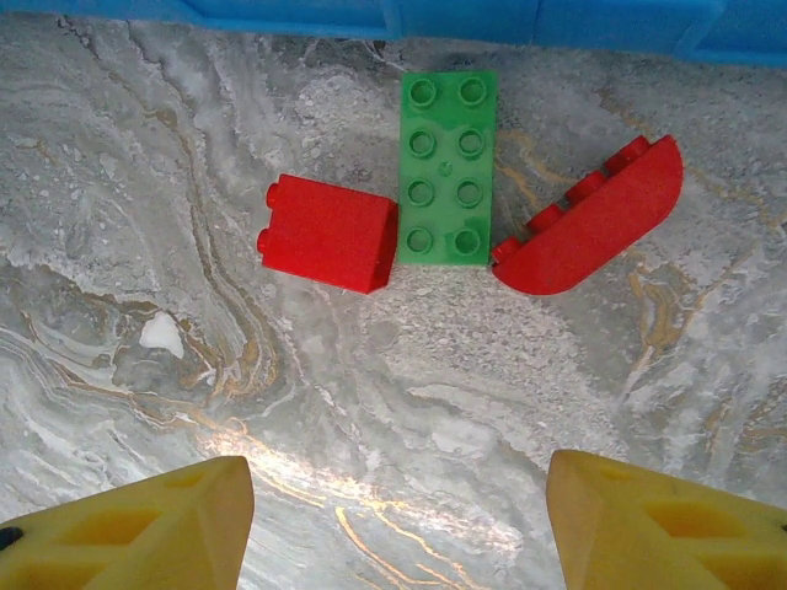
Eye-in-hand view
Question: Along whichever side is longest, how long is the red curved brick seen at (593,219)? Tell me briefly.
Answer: Somewhere around 6.1 centimeters.

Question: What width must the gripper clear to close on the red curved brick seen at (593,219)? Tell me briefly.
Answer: Somewhere near 2.5 centimeters.

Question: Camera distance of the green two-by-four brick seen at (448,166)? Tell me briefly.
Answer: Approximately 15.8 centimeters.

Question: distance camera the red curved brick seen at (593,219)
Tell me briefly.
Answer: 14.1 centimeters or so.

